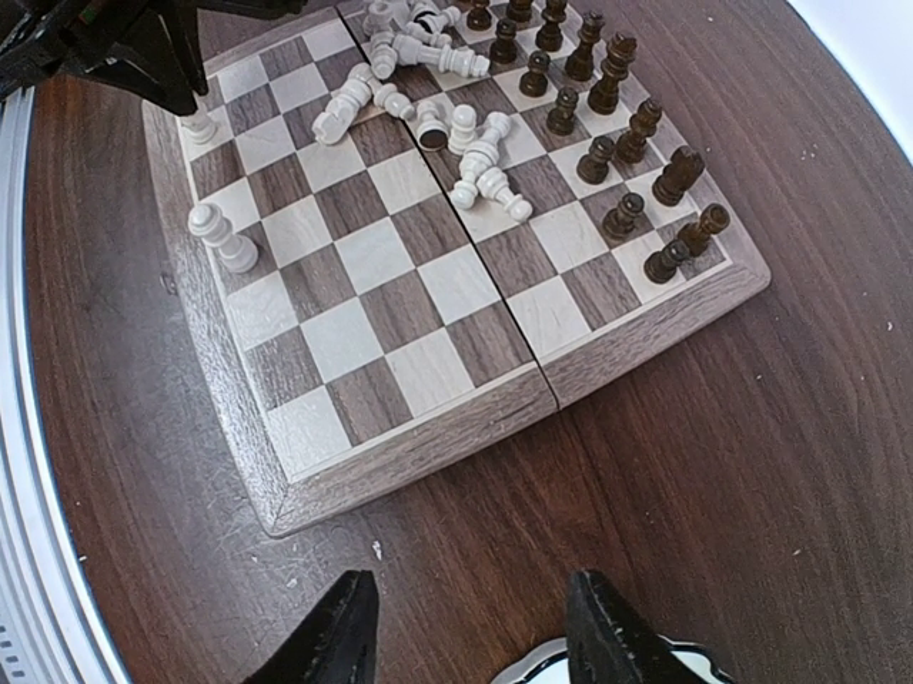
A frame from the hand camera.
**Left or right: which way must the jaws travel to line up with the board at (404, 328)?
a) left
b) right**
a

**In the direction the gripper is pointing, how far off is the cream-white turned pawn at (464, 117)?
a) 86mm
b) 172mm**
b

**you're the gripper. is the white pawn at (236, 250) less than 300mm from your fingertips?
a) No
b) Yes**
b

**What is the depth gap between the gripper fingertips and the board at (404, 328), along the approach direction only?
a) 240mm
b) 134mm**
b

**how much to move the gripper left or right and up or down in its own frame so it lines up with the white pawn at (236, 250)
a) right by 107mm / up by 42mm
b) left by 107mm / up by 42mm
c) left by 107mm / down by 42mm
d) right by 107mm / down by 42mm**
b

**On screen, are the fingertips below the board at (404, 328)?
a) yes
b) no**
a

